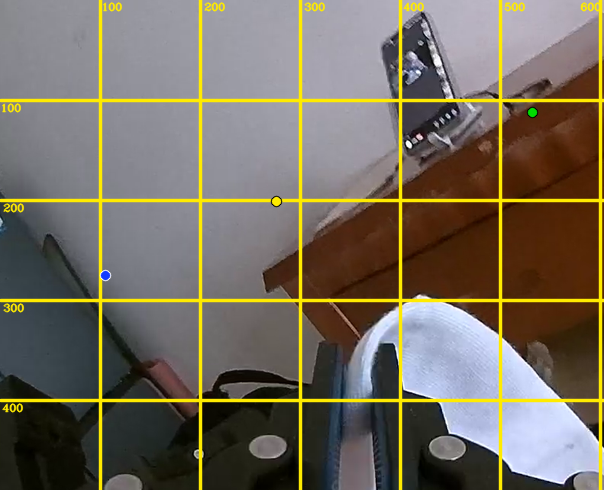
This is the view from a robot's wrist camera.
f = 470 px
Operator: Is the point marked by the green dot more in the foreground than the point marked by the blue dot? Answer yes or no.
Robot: yes
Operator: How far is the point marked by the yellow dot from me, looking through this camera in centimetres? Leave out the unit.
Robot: 103.6
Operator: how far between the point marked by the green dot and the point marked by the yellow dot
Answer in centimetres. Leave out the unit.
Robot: 76.1
